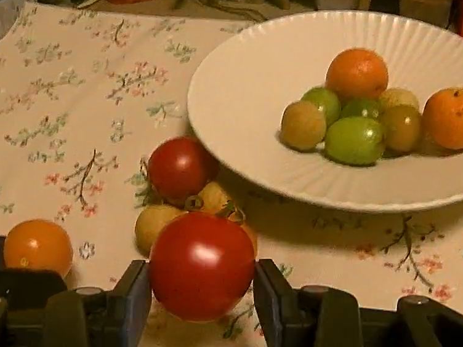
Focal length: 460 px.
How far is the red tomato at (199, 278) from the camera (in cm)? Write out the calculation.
Real size ≈ 3.5 cm
Edges: (195, 321), (207, 213)
Size in pixels = sqrt((207 - 195)^2 + (321 - 213)^2) = 109 px
Depth = focal length * real size / size in pixels = 460 * 3.5 / 109 = 14.8 cm
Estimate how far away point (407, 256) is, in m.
0.21
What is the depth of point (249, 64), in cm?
31.3
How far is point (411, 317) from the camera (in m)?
0.08
